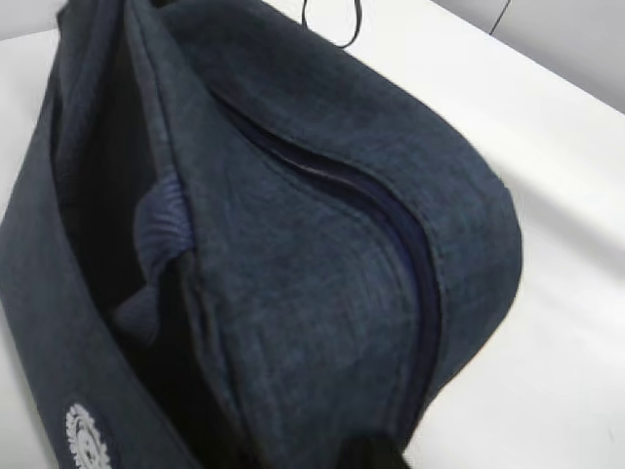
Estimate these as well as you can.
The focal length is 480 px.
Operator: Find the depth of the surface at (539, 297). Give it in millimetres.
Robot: approx. 366 mm
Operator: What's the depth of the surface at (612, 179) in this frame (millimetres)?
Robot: approx. 493 mm
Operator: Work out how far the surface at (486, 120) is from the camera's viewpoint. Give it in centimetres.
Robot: approx. 50.4 cm
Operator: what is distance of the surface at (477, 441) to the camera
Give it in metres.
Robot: approx. 0.284 m
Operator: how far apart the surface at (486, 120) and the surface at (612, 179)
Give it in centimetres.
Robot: approx. 13.9 cm
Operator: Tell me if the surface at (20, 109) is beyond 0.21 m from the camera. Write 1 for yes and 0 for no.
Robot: 1
